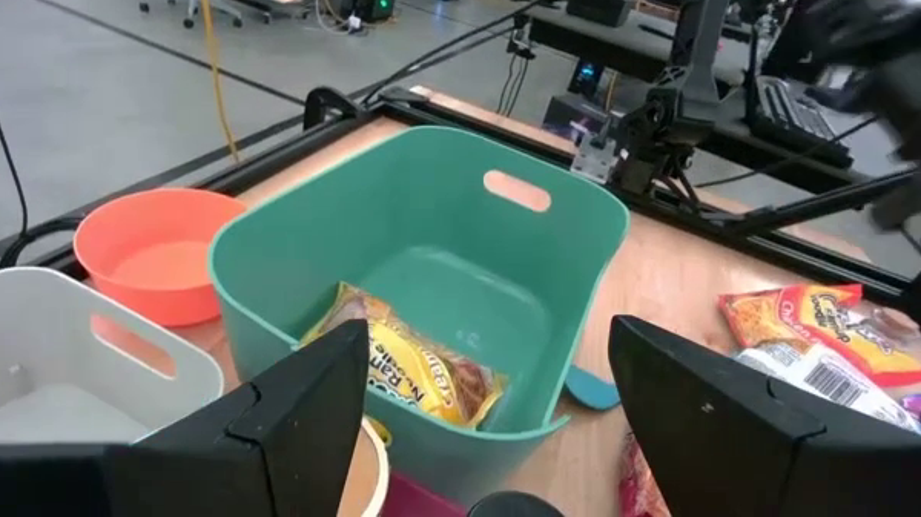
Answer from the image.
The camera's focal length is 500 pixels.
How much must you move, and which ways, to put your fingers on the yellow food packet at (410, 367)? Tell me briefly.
Approximately 26 millimetres left, 102 millimetres down and 139 millimetres forward.
